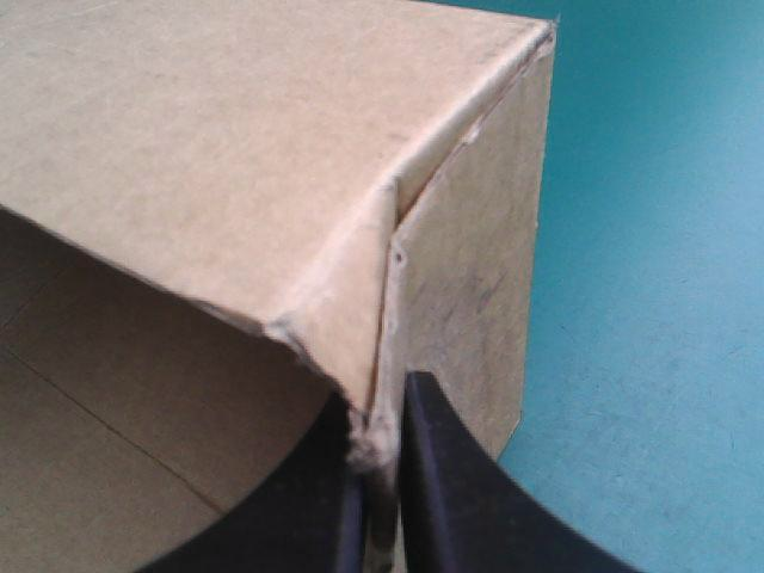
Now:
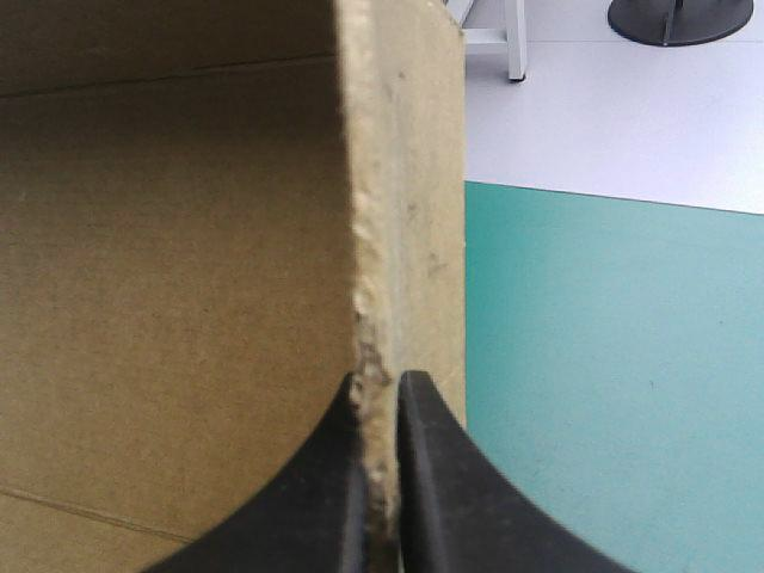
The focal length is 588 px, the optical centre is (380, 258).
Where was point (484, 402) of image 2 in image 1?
[634, 211]
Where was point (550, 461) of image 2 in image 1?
[747, 314]
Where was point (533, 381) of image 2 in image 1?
[729, 194]
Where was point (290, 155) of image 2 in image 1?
out of view
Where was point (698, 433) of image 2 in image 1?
out of view
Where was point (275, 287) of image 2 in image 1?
out of view
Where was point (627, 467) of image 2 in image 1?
out of view
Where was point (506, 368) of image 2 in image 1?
[683, 170]
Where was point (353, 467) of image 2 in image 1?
on the gripper
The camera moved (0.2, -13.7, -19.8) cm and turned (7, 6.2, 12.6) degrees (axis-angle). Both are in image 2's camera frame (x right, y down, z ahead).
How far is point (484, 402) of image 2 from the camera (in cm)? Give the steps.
In image 1: (634, 211)
Lens distortion: small
With the camera's turn undone = (634, 211) rotated by (-7, -6.2, -12.6) degrees = (553, 238)
Disparity in y = 238 - 402 = -164 px
Pixels from centre = 238 - 258 = -20 px
Depth = (focal length · move down - pixels from centre · move ahead) / disparity = (588 · (-13.7) - (-20) · (-19.8)) / (-164) = (-8055.6 - 396) / (-164) = -8451.6 / (-164) = 51.5 cm
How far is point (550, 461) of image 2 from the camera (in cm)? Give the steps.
In image 1: (747, 314)
Lens distortion: small
With the camera's turn undone = (747, 314) rotated by (-7, -6.2, -12.6) degrees = (678, 310)
Disparity in y = 310 - 461 = -151 px
Pixels from centre = 310 - 258 = 52 px
Depth = (focal length · move down - pixels from centre · move ahead) / disparity = (588 · (-13.7) - 52 · (-19.8)) / (-151) = (-8055.6 - (-1029.6)) / (-151) = -7026 / (-151) = 46.5 cm
